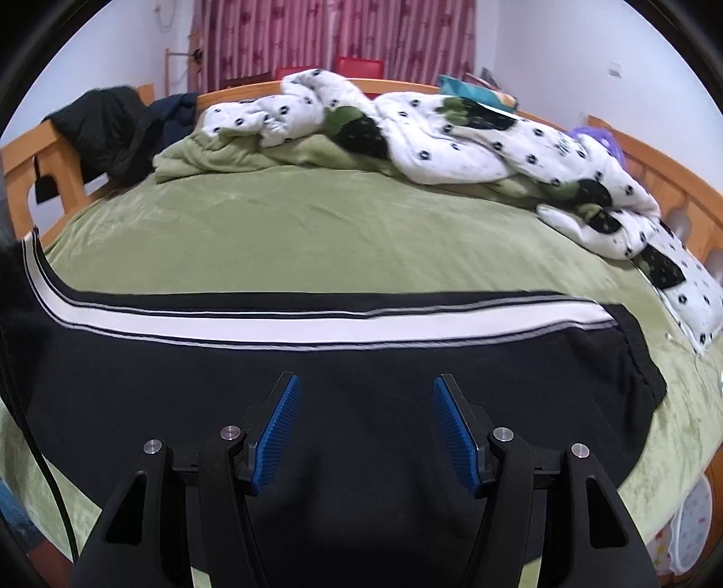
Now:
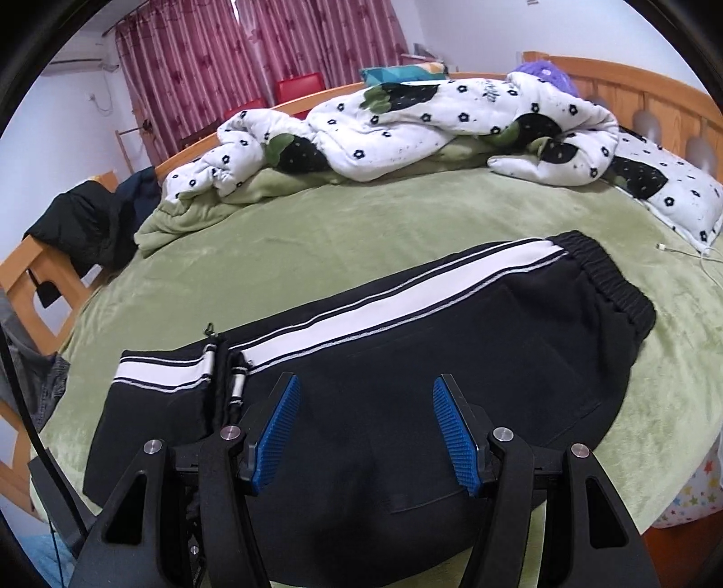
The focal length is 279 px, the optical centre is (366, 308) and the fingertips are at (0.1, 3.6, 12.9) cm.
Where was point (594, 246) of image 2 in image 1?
[634, 324]
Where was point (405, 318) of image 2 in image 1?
[476, 339]
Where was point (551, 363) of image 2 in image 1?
[593, 413]
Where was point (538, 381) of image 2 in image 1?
[583, 426]
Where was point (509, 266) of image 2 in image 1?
[572, 320]
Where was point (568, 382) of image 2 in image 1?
[604, 432]
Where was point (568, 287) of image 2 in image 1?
[613, 353]
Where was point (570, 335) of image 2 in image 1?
[608, 394]
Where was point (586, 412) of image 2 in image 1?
[615, 459]
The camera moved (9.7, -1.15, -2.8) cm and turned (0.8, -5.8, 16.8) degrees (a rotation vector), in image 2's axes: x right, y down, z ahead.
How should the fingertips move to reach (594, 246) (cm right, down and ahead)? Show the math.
Same point in image 1: (634, 324)
Lens distortion: too large to triangulate
Estimated depth ~ 21.3 cm
Right of the camera ~ 23.7 cm
Down from the camera ~ -6.4 cm
From the fingertips = (right, down, depth) - fingertips = (23.7, -6.4, 21.3) - (0.1, 3.6, 12.9) = (23.6, -10.0, 8.4) cm
Between the fingers? no
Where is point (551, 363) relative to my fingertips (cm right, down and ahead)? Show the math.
Same point in image 1: (593, 413)
Lens distortion: too large to triangulate
Estimated depth ~ 18.3 cm
Right of the camera ~ 14.6 cm
Down from the camera ~ 4.3 cm
From the fingertips = (right, down, depth) - fingertips = (14.6, 4.3, 18.3) - (0.1, 3.6, 12.9) = (14.5, 0.7, 5.4) cm
Between the fingers? no
